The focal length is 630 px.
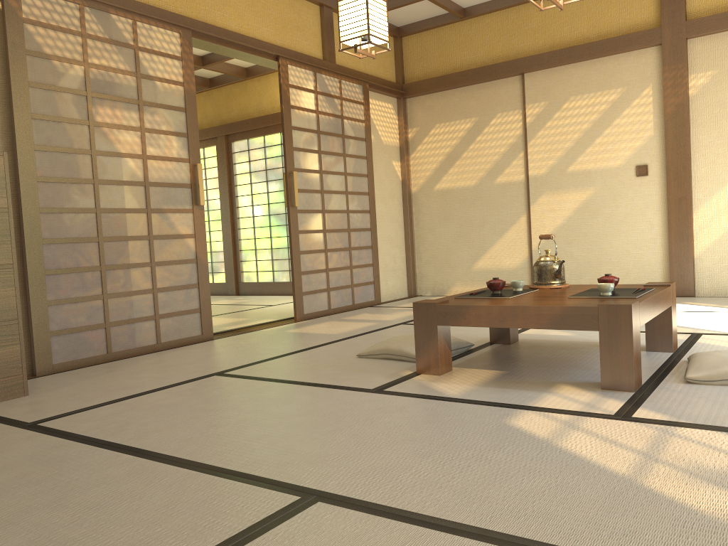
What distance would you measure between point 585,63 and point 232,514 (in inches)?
221

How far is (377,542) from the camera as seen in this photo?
139cm

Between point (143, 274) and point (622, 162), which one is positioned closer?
point (143, 274)

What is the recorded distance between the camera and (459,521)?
1463 mm

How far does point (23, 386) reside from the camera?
308 cm

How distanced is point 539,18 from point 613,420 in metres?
5.06

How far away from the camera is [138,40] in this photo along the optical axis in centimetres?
422

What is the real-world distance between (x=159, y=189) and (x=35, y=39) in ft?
3.76

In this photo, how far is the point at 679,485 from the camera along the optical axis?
5.21 ft

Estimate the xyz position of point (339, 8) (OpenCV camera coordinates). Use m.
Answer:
(-0.15, -1.59, 3.79)

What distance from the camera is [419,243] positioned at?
7140mm

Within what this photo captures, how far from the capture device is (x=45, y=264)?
12.0ft

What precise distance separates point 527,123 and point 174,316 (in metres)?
3.94

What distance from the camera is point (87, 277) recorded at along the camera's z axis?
3885 millimetres

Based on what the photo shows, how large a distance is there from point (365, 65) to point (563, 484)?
5632 millimetres

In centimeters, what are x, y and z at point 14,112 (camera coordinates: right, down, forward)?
(-196, -90, 354)

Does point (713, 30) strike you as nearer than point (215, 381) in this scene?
No

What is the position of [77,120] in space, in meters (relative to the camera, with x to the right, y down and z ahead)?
(-1.75, -0.93, 3.85)

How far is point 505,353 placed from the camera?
344 cm

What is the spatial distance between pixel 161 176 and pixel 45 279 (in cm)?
108

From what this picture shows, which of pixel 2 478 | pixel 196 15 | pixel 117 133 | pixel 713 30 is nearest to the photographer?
pixel 2 478

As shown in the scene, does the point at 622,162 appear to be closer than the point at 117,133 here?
No

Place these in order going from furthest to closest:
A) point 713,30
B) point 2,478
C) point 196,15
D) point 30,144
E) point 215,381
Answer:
1. point 713,30
2. point 196,15
3. point 30,144
4. point 215,381
5. point 2,478
